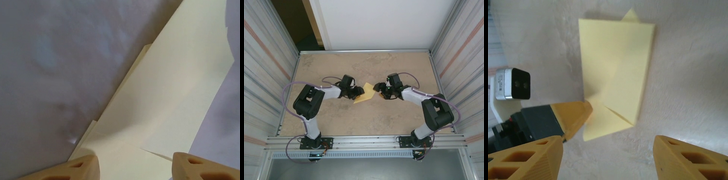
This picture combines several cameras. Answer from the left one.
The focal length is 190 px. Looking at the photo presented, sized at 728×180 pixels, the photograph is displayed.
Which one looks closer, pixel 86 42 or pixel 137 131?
pixel 86 42

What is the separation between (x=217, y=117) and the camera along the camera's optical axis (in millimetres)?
184

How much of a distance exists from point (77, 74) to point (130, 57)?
28 mm

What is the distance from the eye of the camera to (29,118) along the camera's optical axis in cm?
6.9

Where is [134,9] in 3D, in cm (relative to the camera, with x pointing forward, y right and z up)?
(8.5, 0.7, 3.6)

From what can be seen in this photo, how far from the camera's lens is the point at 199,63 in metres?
0.133

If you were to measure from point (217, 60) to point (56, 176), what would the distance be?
0.468 feet

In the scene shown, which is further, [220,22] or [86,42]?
[220,22]

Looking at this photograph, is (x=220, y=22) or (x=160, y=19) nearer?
(x=160, y=19)

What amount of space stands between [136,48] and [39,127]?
55 millimetres

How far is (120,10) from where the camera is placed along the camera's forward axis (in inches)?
3.16

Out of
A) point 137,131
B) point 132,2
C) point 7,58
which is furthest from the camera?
point 137,131

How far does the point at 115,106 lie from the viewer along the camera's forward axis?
0.306 ft

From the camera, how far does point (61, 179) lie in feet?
0.239

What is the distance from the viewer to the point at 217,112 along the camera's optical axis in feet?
0.592

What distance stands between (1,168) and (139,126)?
0.068m

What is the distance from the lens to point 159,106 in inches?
4.59

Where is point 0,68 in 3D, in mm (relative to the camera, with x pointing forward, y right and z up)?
(60, -36, 6)

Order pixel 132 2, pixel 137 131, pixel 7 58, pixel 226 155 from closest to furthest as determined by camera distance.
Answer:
pixel 7 58 < pixel 132 2 < pixel 137 131 < pixel 226 155

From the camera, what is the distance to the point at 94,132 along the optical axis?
8.9cm

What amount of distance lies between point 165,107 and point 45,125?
0.245 feet

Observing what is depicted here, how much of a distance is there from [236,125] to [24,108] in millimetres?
250

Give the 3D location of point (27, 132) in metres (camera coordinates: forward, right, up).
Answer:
(0.070, -0.033, -0.015)
